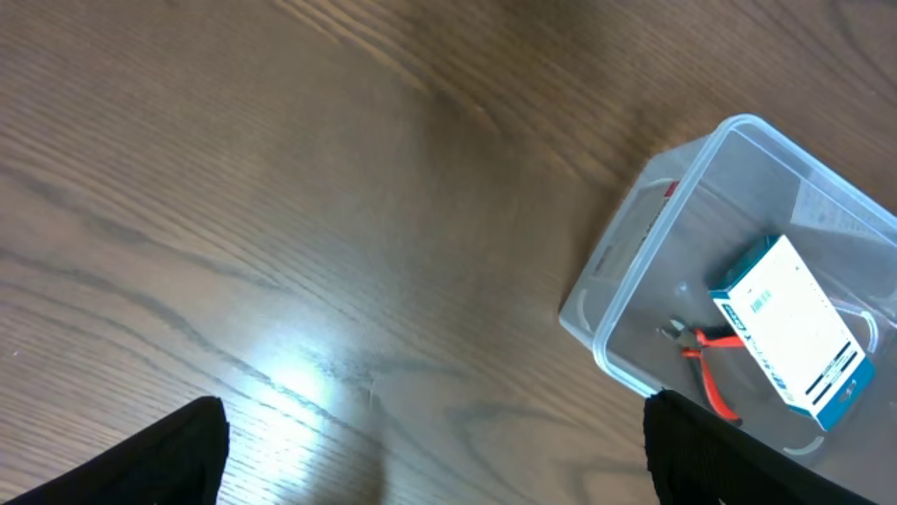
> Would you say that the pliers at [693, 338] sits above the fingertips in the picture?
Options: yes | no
yes
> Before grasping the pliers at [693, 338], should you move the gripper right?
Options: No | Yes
Yes
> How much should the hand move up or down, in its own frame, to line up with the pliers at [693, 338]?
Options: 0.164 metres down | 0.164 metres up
0.164 metres down
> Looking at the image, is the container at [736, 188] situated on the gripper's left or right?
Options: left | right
right
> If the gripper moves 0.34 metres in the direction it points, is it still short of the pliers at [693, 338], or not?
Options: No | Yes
No
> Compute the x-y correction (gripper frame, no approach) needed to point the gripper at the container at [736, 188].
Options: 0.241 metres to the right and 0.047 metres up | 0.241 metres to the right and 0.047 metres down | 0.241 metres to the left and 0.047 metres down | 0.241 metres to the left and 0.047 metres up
0.241 metres to the right and 0.047 metres down
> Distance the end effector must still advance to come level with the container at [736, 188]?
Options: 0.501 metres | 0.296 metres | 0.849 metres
0.296 metres
